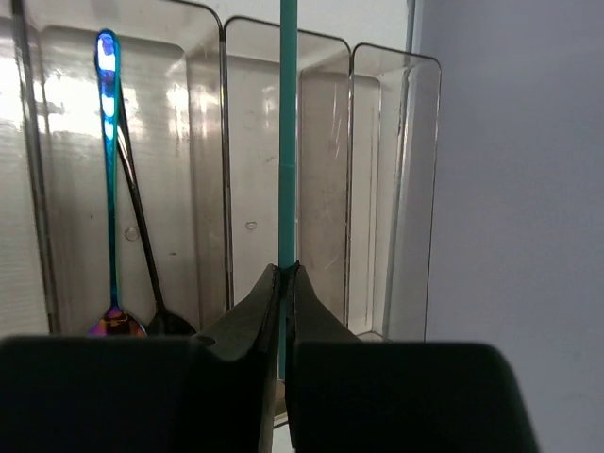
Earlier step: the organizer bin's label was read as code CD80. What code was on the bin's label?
The bin's label code was CD80.

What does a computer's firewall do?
Filters network traffic

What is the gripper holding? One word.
Chopstick

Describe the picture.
A dark gripper holds a thin teal stick above clear plastic bins, one of which contains an iridescent blue spoon and a black spoon.

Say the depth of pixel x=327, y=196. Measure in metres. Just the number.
0.255

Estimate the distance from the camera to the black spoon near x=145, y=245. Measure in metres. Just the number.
0.224

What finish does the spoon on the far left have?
Shiny, iridescent blue and purple

